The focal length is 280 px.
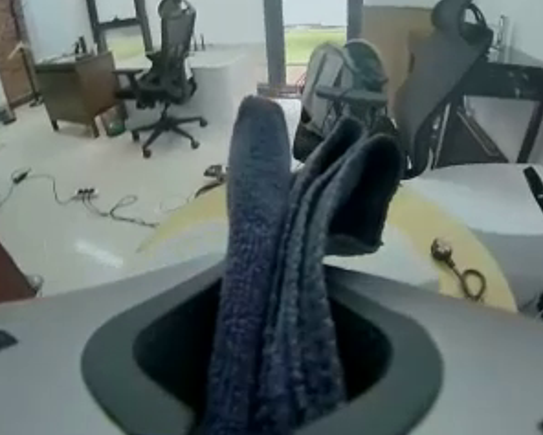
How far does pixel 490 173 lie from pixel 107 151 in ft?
8.483

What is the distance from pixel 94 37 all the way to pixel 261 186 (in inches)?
170.86

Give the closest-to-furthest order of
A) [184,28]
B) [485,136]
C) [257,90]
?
[485,136], [184,28], [257,90]

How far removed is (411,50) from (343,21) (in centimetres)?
93.8

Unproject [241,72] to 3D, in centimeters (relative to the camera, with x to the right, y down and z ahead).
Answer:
(-28.3, -130.5, 226.1)

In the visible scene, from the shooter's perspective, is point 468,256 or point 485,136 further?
point 485,136

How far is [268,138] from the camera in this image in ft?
0.315

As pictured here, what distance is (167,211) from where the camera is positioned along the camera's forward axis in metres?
1.592

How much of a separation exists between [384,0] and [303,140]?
1.649m

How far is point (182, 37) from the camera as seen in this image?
1640 mm

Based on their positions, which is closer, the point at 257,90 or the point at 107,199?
the point at 107,199

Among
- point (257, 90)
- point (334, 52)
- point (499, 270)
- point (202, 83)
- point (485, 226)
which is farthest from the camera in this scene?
point (257, 90)

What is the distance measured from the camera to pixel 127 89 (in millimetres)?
1872

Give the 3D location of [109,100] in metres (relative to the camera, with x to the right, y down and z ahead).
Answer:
(-1.566, -1.013, 2.210)

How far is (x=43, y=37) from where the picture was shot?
2.681m

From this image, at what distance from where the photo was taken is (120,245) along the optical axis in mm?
1412

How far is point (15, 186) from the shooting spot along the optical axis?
5.702 ft

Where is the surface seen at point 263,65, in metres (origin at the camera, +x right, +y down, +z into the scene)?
(-0.085, -1.569, 2.564)

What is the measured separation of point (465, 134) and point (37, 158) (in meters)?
3.317

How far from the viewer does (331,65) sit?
2.915ft

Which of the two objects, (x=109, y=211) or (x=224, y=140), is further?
(x=224, y=140)

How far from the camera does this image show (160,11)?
1349 millimetres

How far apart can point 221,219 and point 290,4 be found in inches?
99.78
